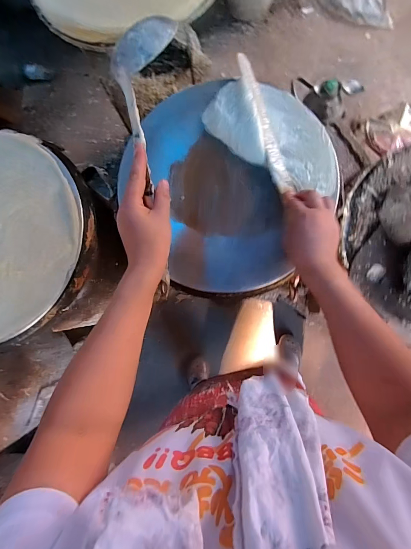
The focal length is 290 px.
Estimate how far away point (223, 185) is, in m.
0.466
